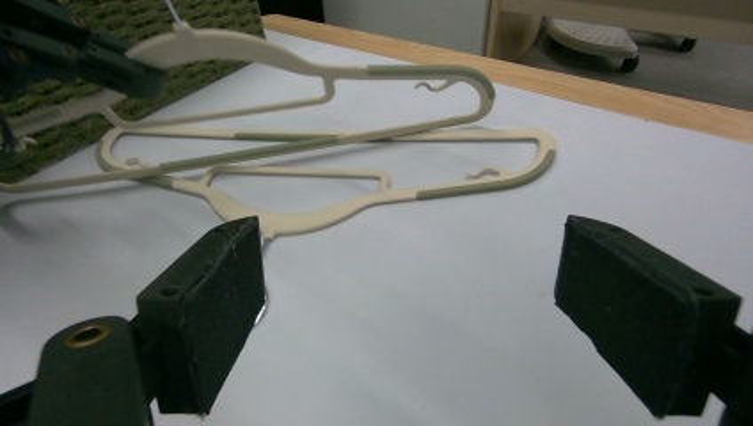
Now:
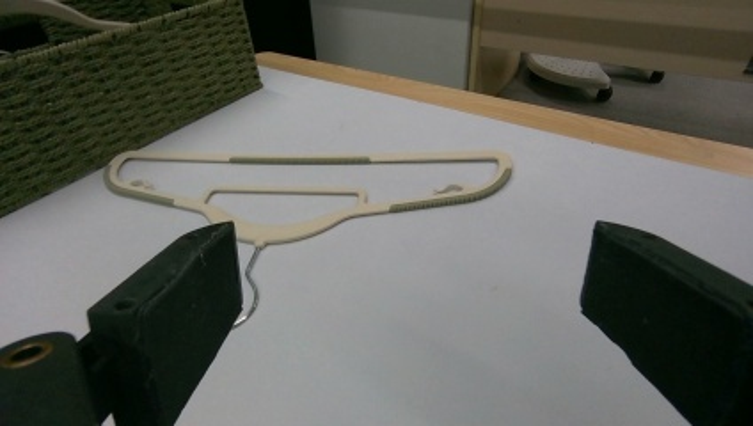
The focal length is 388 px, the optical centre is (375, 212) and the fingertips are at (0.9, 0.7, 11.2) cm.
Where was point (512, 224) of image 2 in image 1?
[558, 216]
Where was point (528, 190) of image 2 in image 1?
[574, 176]
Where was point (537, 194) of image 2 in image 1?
[584, 180]
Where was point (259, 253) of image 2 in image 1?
[269, 245]
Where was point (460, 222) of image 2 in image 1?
[498, 213]
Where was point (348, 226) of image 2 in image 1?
[369, 214]
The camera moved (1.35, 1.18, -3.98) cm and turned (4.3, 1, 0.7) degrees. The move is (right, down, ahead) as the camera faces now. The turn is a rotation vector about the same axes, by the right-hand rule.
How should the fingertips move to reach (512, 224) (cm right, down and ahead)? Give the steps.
Same point in image 1: (558, 216)
Lens distortion: small
Without the rotation = (558, 216) rotated by (-4.3, -1, -0.7) degrees = (551, 243)
Parallax in x = 551 - 512 = 39 px
Pixels from centre = 551 - 375 = 176 px
Depth = (focal length * move right - pixels from centre * move ahead) / parallax = (388 * 1.35 - 176 * (-3.98)) / 39 = (523.8 - (-700.48)) / 39 = 1224.28 / 39 = 31.4 cm
Right of the camera = (x - centre x) * depth / focal length = (512 - 375) * 31.4 / 388 = 11.1 cm
Down from the camera = (y - centre y) * depth / focal length = (224 - 212) * 31.4 / 388 = 1.0 cm
From the fingertips = (right, down, depth) - fingertips = (11.1, 1.0, 31.4) - (0.9, 0.7, 11.2) = (10.2, 0.3, 20.2) cm
Between the fingers? no
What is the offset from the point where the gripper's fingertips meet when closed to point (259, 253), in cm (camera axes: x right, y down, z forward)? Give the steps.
Same point in image 1: (269, 245)
Lens distortion: small
Without the rotation = (269, 245) rotated by (-4.3, -1, -0.7) degrees = (261, 276)
Parallax in y = 276 - 253 = 23 px
Pixels from centre = 276 - 212 = 64 px
Depth = (focal length * move down - pixels from centre * move ahead) / parallax = (388 * 1.18 - 64 * (-3.98)) / 23 = (457.84 - (-254.72)) / 23 = 712.56 / 23 = 31.0 cm
Right of the camera = (x - centre x) * depth / focal length = (259 - 375) * 31.0 / 388 = -9.3 cm
Down from the camera = (y - centre y) * depth / focal length = (253 - 212) * 31.0 / 388 = 3.3 cm
From the fingertips = (right, down, depth) - fingertips = (-9.3, 3.3, 31.0) - (0.9, 0.7, 11.2) = (-10.2, 2.6, 19.8) cm
Between the fingers? no
